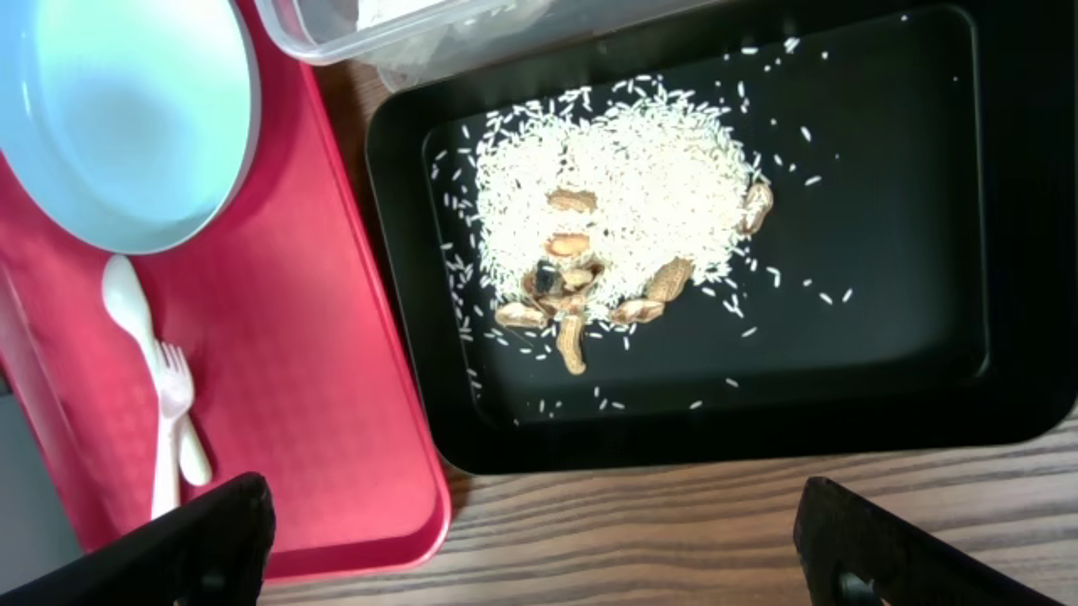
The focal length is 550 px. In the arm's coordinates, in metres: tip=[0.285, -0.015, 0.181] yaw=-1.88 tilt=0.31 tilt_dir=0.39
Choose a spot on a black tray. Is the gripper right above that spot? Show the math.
Black tray: at (930, 364)
Where the gripper would land: (612, 302)
Offset right in the image ≈ 0.146 m
Offset up in the image ≈ -0.022 m
Image right, in the arm's axes = (cos(yaw), sin(yaw)) = (cos(-1.88), sin(-1.88)) = (-0.304, -0.953)
Image up, in the arm's axes = (-sin(yaw), cos(yaw)) = (0.953, -0.304)
Move = offset right × image right + offset up × image up = 0.146 × (-0.304, -0.953) + (-0.022) × (0.953, -0.304) = (-0.065, -0.132) m
Target = tip + move = (0.285, -0.015) + (-0.065, -0.132) = (0.220, -0.147) m
Length of the move = √((-0.065)² + (-0.132)²) = 0.147 m
Lined up (within 0.02 m)? 0.147 ≥ 0.02, so no
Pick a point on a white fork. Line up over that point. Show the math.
White fork: at (174, 379)
Where the gripper would land: (612, 302)
Offset right in the image ≈ -0.275 m
Offset up in the image ≈ -0.063 m
Image right, in the arm's axes = (cos(yaw), sin(yaw)) = (cos(-1.88), sin(-1.88)) = (-0.304, -0.953)
Image up, in the arm's axes = (-sin(yaw), cos(yaw)) = (0.953, -0.304)
Move = offset right × image right + offset up × image up = -0.275 × (-0.304, -0.953) + (-0.063) × (0.953, -0.304) = (0.024, 0.281) m
Target = tip + move = (0.285, -0.015) + (0.024, 0.281) = (0.309, 0.266) m
Length of the move = √(0.024² + 0.281²) = 0.282 m
Lined up already (within 0.02 m)? 0.282 ≥ 0.02, so no
